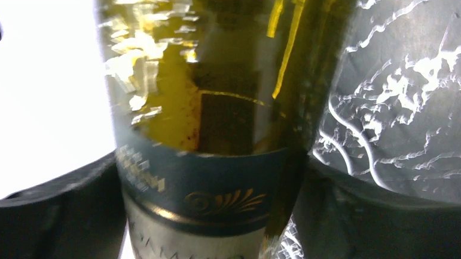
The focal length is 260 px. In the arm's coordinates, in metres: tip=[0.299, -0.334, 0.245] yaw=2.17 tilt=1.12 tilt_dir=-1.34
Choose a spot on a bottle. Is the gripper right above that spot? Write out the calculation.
Bottle: pixel (221, 39)
Going straight down, the gripper lands at: (428, 79)
Gap right in the image: about 0.054 m (as if seen from straight overhead; perspective puts the point's pixel left of the landing spot)
Gap up in the image: about 0.078 m
Image right, in the arm's axes = (cos(yaw), sin(yaw)) = (cos(2.17), sin(2.17)) = (-0.564, 0.826)
Image up, in the arm's axes = (-sin(yaw), cos(yaw)) = (-0.826, -0.564)
Move = gap right * image right + gap up * image up = 0.054 * (-0.564, 0.826) + 0.078 * (-0.826, -0.564) = (-0.095, 0.001) m
Target = tip + move = (0.299, -0.334) + (-0.095, 0.001) = (0.204, -0.333) m
Length of the move = sqrt((-0.095)^2 + 0.001^2) = 0.095 m
Lined up (within 0.02 m)? 0.095 >= 0.02, so no
